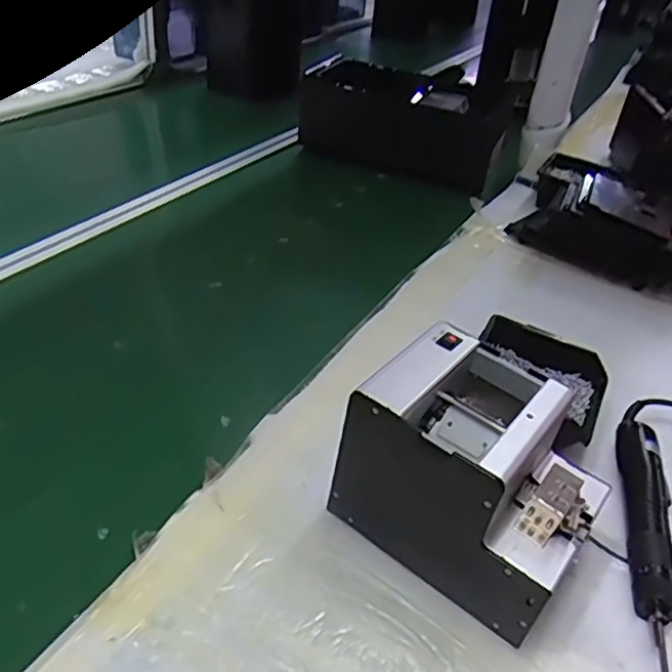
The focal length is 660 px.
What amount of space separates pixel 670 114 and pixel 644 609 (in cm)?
105.0

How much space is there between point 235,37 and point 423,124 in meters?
0.59

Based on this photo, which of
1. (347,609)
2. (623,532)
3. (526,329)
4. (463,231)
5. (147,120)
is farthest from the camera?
(147,120)

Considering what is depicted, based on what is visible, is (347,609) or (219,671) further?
(347,609)

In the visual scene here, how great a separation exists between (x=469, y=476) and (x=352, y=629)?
14.6cm

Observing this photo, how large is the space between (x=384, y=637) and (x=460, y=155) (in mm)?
905

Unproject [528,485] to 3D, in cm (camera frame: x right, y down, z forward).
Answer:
(14.9, 11.6, 51.5)

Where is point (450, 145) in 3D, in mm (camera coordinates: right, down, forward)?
(201, -335, 1169)

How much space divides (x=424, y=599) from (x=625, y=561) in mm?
181

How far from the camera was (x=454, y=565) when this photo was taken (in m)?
0.49

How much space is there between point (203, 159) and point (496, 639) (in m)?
1.43

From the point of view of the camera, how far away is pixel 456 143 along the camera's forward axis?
1.17 meters

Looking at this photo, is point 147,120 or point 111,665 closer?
point 111,665

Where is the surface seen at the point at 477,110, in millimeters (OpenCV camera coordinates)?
(264, -421, 1236)

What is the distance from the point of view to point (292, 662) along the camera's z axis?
17.91 inches

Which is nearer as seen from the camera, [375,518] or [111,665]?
[111,665]

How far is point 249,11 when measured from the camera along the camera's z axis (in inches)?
57.17

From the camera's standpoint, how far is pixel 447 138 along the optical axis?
1.16m

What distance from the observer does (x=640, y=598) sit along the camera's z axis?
1.676 feet

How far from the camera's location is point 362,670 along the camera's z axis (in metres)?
0.46

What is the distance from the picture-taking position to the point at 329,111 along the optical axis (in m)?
1.18

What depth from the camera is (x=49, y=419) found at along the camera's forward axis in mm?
724

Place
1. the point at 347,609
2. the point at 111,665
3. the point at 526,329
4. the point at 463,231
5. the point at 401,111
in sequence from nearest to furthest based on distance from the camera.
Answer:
the point at 111,665
the point at 347,609
the point at 526,329
the point at 463,231
the point at 401,111
